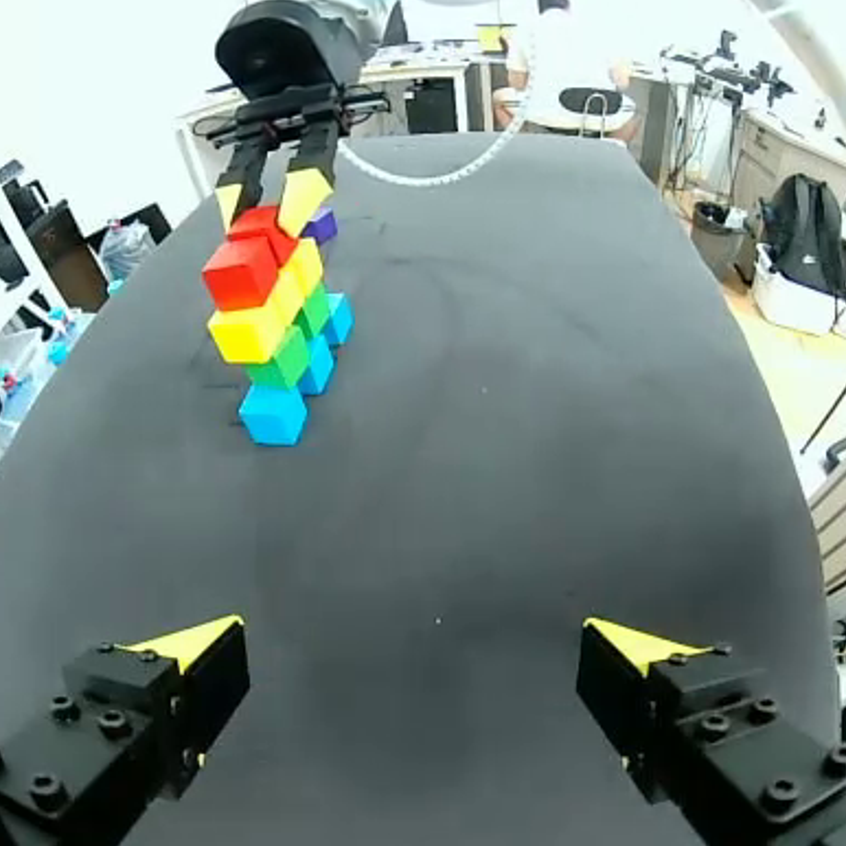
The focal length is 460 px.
Query: I'm wondering whether the blue cube at (270, 413) is less wide than 3 in. Return JSON.
Result: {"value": true}
Query: The green cube at (286, 369) and the red cube at (242, 272): which is further from the camera? Return JSON.
Result: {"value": "green cube"}
Query: Please report the distance between the lens and the blue cube at (270, 413). (in inches) Return JSON.
Result: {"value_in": 10.6}
Query: What's the as-the-crow-flies distance from the red cube at (242, 272) to the green cube at (286, 369), in inches? Return JSON.
Result: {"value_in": 2.7}
